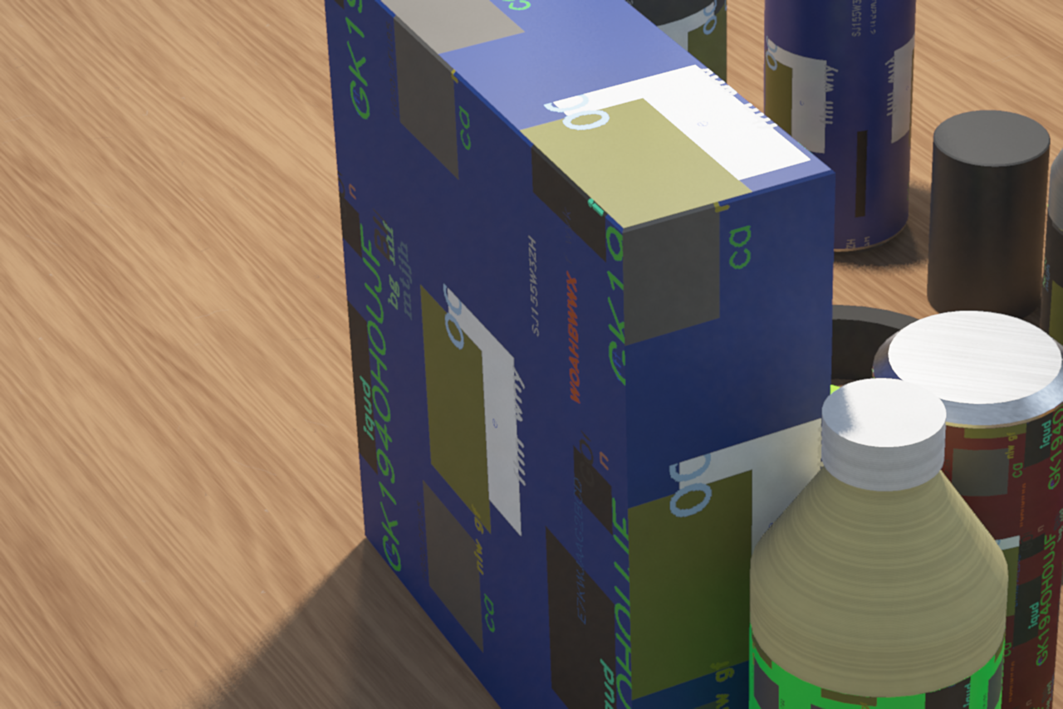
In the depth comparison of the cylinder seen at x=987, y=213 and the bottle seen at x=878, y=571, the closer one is the bottle.
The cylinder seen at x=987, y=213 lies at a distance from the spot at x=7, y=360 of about 13.4 inches.
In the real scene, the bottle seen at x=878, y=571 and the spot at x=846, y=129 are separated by 14.2 inches, point to point.
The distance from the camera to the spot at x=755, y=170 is 30.0 inches.
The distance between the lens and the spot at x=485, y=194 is 32.0 inches.
